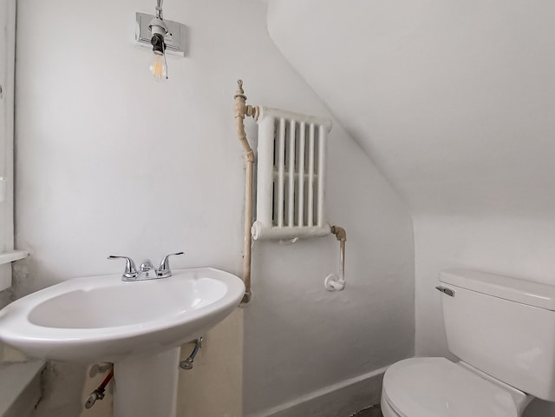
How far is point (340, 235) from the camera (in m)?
1.212
